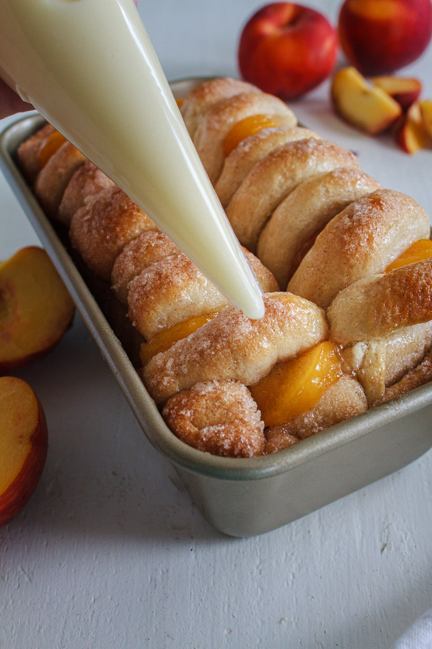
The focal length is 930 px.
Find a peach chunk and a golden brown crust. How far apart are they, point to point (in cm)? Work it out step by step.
Peach chunk: at (297, 384), depth ~ 31.8 cm
Golden brown crust: at (236, 346), depth ~ 31.9 cm
Gap in the image plane ~ 2.5 cm
Depth gap = 31.9 - 31.8 = 0.1 cm
Total distance = sqrt(gap in the image plane**2 + depth gap**2) = sqrt(2.5**2 + 0.1**2) = 2.5 cm
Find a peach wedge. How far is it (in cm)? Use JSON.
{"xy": [363, 102], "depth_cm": 57.7}
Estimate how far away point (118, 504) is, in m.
0.37
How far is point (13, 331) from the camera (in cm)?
41.3
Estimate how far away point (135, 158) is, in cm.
28.7
